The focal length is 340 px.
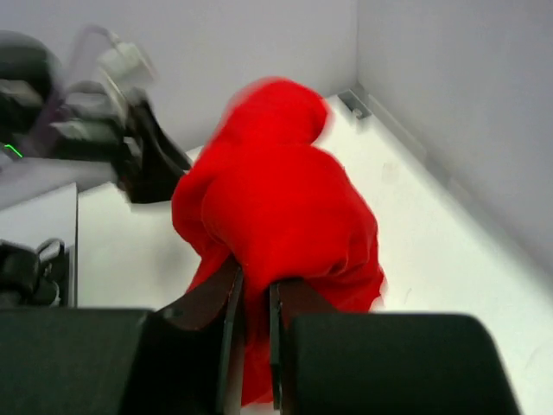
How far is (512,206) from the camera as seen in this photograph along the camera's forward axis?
21.09 inches

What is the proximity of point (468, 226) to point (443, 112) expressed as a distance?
208 mm

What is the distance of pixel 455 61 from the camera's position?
526 millimetres

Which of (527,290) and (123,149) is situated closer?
(123,149)

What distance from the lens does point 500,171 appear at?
53.0cm

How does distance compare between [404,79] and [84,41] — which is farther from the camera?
[404,79]

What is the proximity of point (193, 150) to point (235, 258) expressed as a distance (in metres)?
0.767

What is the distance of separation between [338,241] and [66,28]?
2.250ft

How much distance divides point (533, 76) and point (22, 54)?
55.6 centimetres

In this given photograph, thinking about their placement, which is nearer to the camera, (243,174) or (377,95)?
(243,174)

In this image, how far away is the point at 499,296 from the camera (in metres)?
0.481

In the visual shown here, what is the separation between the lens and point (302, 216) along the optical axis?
12.1 centimetres

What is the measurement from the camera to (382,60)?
0.721 m

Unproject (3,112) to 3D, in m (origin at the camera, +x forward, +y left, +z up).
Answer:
(0.304, 0.248, 0.091)

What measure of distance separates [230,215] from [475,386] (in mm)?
101

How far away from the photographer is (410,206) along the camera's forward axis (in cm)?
59.3

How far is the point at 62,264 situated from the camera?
64.6cm

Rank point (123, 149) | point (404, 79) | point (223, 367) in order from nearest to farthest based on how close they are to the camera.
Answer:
point (223, 367) → point (123, 149) → point (404, 79)

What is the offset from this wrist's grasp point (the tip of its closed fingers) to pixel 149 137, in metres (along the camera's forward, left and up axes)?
(0.199, 0.125, 0.094)

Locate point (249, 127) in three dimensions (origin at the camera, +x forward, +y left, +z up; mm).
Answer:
(164, 13, 41)

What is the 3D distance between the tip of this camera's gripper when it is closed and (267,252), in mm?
43

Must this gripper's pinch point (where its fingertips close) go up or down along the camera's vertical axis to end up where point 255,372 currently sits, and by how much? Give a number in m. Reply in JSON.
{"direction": "down", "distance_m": 0.036}

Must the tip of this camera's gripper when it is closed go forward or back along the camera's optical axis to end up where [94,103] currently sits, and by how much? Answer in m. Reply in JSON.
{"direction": "forward", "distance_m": 0.196}

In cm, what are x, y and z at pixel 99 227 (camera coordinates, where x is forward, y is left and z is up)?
(69.8, 36.7, -3.1)

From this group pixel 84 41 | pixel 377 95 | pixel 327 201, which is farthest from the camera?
pixel 377 95

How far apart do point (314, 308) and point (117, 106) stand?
13.02 inches

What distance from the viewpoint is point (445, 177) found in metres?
0.616
